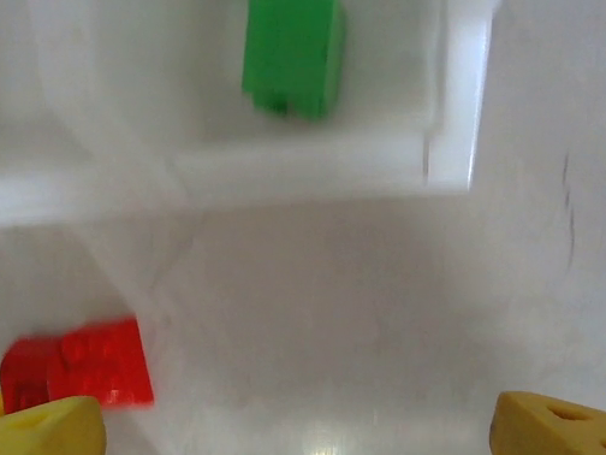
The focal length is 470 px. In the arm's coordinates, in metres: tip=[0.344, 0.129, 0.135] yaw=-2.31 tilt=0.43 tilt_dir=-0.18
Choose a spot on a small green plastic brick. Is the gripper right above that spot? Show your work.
Small green plastic brick: at (296, 29)
Where the gripper would land: (359, 293)
Error right in the image ≈ -0.018 m
Error up in the image ≈ 0.103 m
Image right, in the arm's axes = (cos(yaw), sin(yaw)) = (cos(-2.31), sin(-2.31)) = (-0.674, -0.739)
Image up, in the arm's axes = (-sin(yaw), cos(yaw)) = (0.739, -0.674)
Move = error right × image right + error up × image up = -0.018 × (-0.674, -0.739) + 0.103 × (0.739, -0.674) = (0.088, -0.056) m
New position = tip + move = (0.344, 0.129) + (0.088, -0.056) = (0.432, 0.073) m
Length of the move = √(0.088² + (-0.056)²) = 0.104 m
Lined up (within 0.02 m)? 0.104 ≥ 0.02, so no
